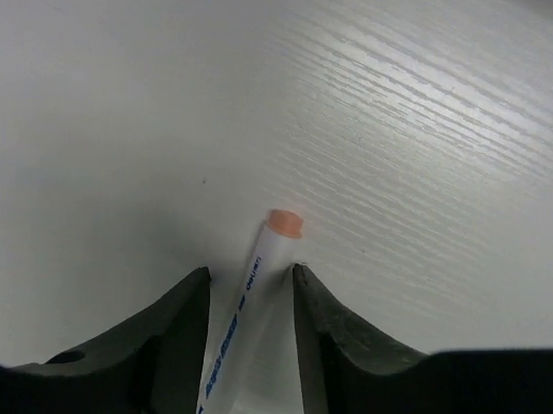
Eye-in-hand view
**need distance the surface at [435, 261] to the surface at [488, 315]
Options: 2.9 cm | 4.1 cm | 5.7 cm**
2.9 cm

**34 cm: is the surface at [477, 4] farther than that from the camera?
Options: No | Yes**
No

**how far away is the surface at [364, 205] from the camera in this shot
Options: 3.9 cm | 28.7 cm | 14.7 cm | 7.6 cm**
14.7 cm

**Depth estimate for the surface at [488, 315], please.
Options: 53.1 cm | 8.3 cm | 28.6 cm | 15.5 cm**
15.5 cm

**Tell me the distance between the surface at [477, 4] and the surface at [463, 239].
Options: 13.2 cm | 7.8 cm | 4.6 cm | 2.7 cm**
7.8 cm

